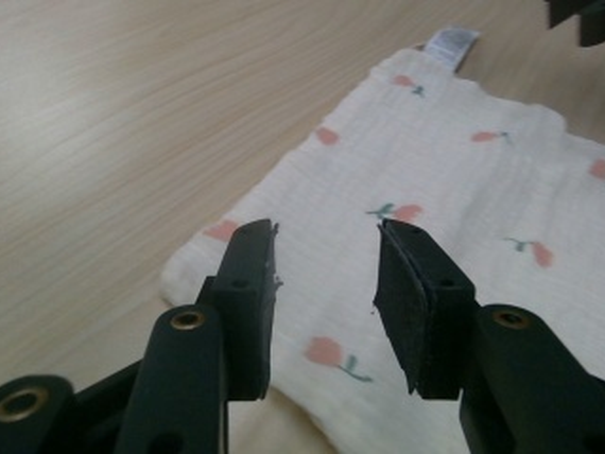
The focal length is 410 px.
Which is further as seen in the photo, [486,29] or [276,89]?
[486,29]

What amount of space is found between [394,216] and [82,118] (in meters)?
0.186

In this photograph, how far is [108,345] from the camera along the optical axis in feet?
0.516

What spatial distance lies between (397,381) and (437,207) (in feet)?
0.346

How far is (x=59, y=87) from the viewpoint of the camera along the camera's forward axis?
0.791ft

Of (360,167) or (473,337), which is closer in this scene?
(473,337)

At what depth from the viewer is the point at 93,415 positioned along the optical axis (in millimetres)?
63

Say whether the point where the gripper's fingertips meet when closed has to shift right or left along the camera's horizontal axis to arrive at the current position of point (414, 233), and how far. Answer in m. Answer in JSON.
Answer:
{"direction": "right", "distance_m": 0.020}

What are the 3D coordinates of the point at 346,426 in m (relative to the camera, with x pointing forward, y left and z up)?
(0.155, -0.017, -0.076)

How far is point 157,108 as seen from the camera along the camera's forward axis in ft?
0.804

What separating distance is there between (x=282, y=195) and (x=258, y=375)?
0.149 meters

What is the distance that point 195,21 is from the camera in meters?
0.313

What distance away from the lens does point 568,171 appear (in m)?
0.278

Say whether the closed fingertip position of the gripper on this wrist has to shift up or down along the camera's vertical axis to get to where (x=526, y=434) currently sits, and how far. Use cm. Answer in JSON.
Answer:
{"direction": "down", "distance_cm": 1.9}

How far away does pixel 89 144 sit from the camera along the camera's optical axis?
8.58 inches

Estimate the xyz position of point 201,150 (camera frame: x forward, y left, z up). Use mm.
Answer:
(230, 58, 44)

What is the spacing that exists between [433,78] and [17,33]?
29.9cm

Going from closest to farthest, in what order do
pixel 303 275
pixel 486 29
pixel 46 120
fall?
pixel 303 275
pixel 46 120
pixel 486 29

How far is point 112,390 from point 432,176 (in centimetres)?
22.2

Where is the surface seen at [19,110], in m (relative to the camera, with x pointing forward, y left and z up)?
(0.224, 0.161, 0.066)

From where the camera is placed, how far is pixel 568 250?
0.762ft

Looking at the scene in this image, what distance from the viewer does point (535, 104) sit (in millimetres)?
323

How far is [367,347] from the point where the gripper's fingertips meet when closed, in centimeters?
8.1

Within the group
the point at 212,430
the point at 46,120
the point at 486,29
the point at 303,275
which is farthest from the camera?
the point at 486,29

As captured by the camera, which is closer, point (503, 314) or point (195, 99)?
point (503, 314)

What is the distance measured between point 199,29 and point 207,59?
0.041 metres

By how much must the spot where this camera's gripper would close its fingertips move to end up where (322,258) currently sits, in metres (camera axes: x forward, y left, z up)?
(0.087, -0.004, -0.009)
